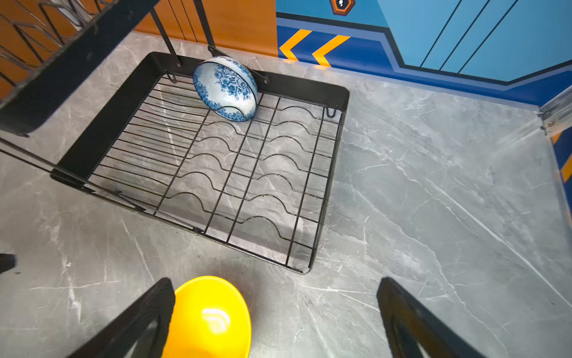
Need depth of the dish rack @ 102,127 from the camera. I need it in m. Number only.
0.355
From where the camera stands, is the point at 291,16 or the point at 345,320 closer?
point at 345,320
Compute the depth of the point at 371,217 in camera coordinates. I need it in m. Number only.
0.320
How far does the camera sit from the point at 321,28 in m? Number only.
0.429
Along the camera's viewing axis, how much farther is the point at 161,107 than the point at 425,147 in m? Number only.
0.069
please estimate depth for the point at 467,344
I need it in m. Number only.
0.061
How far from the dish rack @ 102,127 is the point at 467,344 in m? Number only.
0.489
